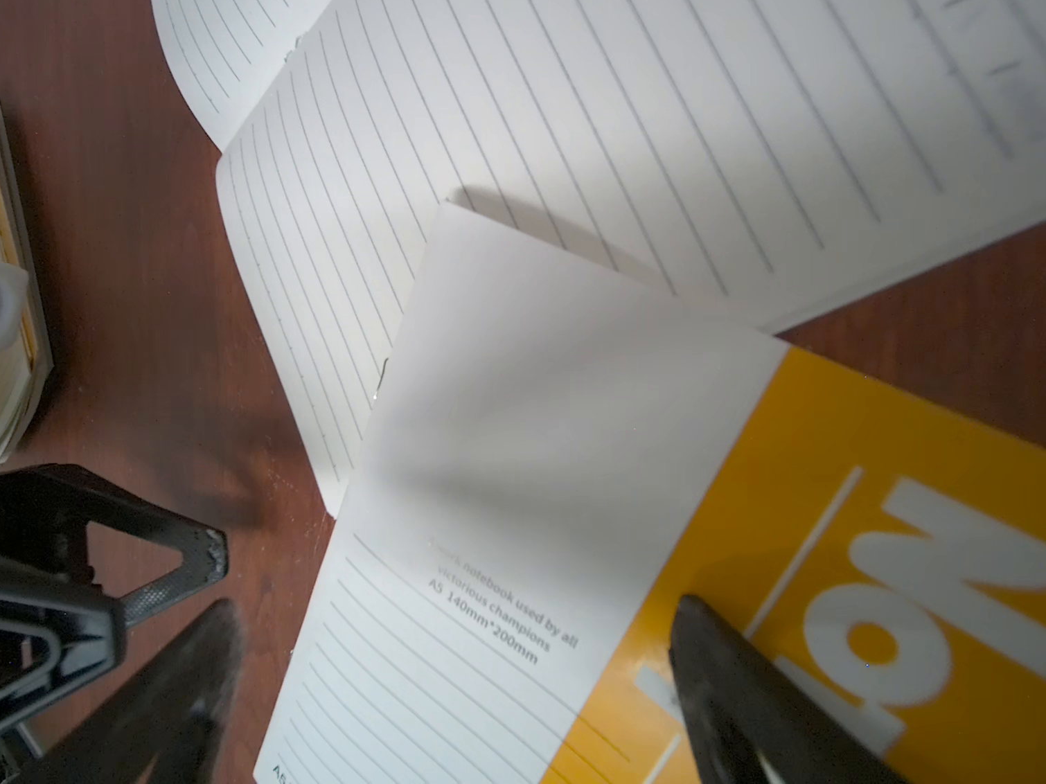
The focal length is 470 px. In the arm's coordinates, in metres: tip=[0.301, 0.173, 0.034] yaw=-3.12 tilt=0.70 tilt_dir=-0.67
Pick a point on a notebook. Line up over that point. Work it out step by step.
Notebook: at (760, 127)
Where the gripper would land: (521, 577)
Error right in the picture: about 0.048 m
Error up in the picture: about 0.091 m
Picture right, in the arm's axes = (cos(yaw), sin(yaw)) = (cos(-3.12), sin(-3.12)) = (-1.000, -0.022)
Picture up, in the arm's axes = (-sin(yaw), cos(yaw)) = (0.022, -1.000)
Move = error right * picture right + error up * picture up = 0.048 * (-1.000, -0.022) + 0.091 * (0.022, -1.000) = (-0.046, -0.092) m
Target = tip + move = (0.301, 0.173) + (-0.046, -0.092) = (0.255, 0.081) m
Distance to move = sqrt((-0.046)^2 + (-0.092)^2) = 0.103 m
Already lined up (within 0.02 m)? 0.103 >= 0.02, so no
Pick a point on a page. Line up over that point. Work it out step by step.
Page: at (239, 6)
Where the gripper would land: (521, 577)
Error right in the picture: about -0.105 m
Error up in the picture: about 0.162 m
Picture right, in the arm's axes = (cos(yaw), sin(yaw)) = (cos(-3.12), sin(-3.12)) = (-1.000, -0.022)
Picture up, in the arm's axes = (-sin(yaw), cos(yaw)) = (0.022, -1.000)
Move = error right * picture right + error up * picture up = -0.105 * (-1.000, -0.022) + 0.162 * (0.022, -1.000) = (0.109, -0.160) m
Target = tip + move = (0.301, 0.173) + (0.109, -0.160) = (0.410, 0.013) m
Distance to move = sqrt(0.109^2 + (-0.160)^2) = 0.194 m
Already lined up (within 0.02 m)? 0.194 >= 0.02, so no
